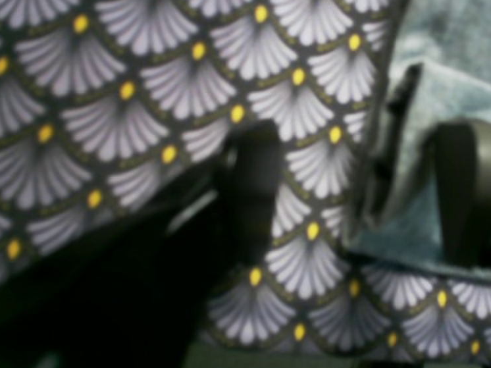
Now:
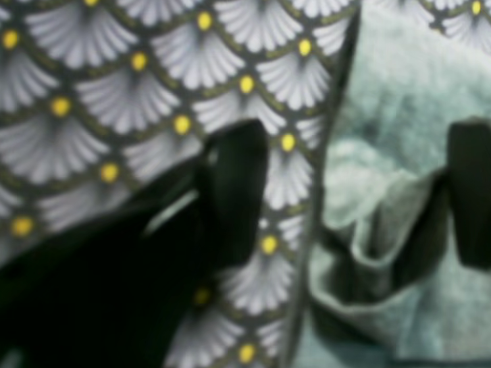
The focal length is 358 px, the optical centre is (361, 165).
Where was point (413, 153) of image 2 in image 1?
[476, 55]
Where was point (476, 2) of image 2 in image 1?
out of view
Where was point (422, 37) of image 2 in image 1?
out of view
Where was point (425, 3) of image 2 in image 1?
out of view
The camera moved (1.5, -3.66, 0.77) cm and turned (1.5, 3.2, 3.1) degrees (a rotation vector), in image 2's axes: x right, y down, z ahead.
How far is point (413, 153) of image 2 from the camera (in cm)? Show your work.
In image 1: (476, 55)
Lens distortion: small
Corrected for the turn = (476, 55) rotated by (-1.5, -3.2, -3.1) degrees = (448, 61)
Parallax in y = 61 - 153 = -92 px
Pixels from centre = 61 - 165 = -104 px
Depth = (focal length × move down - pixels from centre × move ahead) / parallax = (358 × (-3.66) - (-104) × 0.77) / (-92) = (-1310.28 - (-80.08)) / (-92) = -1230.2 / (-92) = 13.4 cm
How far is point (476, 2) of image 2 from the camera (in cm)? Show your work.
In image 1: out of view, so can't triangulate
Depth by eye ≈ 15.9 cm
